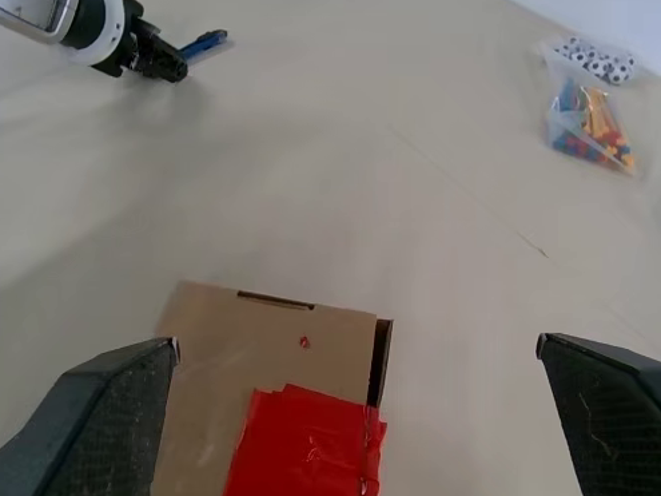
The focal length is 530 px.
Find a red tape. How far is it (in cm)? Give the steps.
Location: (305, 456)
Endpoints: (237, 443), (378, 465)
Size in pixels = √((378 - 237)² + (465 - 443)²) = 143 px
Real size ≈ 5.0 cm
Distance from the camera = focal length · real size / size in pixels = 530 · 5.0 / 143 = 18.5 cm
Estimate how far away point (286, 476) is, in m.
0.178
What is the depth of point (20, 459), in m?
0.061
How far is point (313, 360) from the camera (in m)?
0.215
